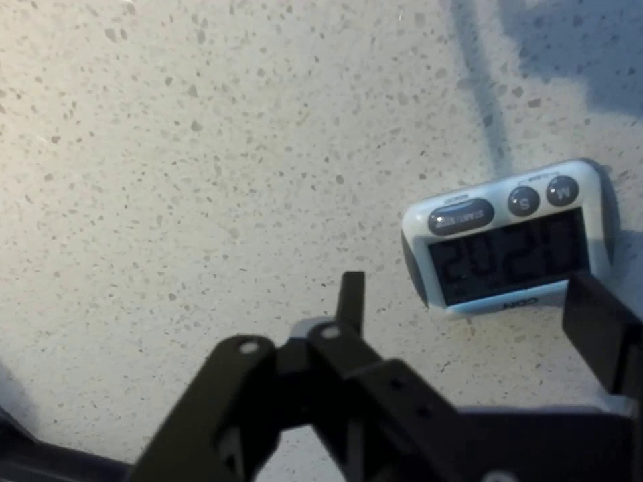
**The white gadget, length end to end? I need it in meters.**
0.088 m

